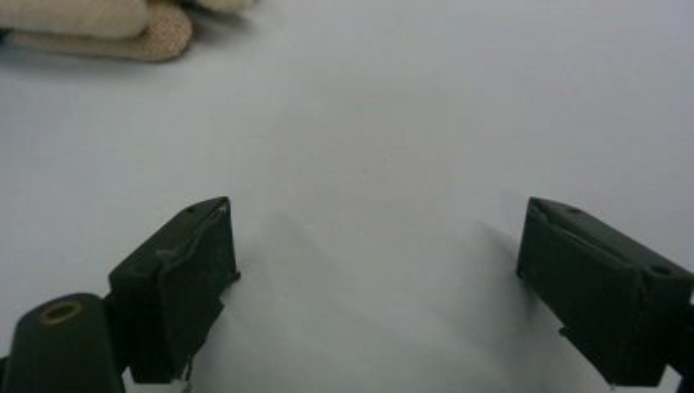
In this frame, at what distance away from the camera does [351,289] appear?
111 mm

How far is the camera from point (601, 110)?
0.149m

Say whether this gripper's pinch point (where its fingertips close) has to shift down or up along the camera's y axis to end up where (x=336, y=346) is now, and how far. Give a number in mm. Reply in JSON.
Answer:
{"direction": "down", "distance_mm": 37}

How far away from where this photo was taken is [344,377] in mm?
99

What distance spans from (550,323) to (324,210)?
0.075 metres

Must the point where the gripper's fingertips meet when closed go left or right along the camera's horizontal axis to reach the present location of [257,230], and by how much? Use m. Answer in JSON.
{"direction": "left", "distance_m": 0.038}

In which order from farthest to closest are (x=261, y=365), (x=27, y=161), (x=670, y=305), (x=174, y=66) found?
(x=174, y=66) → (x=27, y=161) → (x=261, y=365) → (x=670, y=305)

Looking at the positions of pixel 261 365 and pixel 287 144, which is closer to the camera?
pixel 261 365

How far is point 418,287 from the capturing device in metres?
0.112

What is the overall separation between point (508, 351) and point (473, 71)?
0.114 meters

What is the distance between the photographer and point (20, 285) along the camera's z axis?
4.19 inches

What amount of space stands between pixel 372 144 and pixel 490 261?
0.058 m

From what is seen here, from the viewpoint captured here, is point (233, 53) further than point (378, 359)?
Yes

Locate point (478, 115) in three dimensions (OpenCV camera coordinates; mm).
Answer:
(53, -32, 142)

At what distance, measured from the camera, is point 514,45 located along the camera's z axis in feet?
0.544

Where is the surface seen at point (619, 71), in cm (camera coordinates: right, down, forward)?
(12.4, -5.7, 16.0)

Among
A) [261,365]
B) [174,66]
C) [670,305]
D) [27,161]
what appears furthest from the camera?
[174,66]

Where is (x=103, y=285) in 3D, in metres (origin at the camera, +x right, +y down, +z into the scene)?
(-0.069, 0.025, 0.100)

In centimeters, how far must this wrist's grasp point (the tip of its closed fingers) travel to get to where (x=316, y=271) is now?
2.5

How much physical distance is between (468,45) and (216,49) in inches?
4.50

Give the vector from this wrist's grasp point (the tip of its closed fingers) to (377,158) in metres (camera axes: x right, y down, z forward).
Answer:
(0.002, -0.020, 0.018)

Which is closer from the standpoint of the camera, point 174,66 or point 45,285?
point 45,285

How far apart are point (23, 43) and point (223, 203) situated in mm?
140

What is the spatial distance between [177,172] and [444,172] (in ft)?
0.315

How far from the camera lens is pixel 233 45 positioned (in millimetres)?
158

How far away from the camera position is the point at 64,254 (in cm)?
11.2

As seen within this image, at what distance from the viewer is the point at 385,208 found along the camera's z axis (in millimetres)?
122
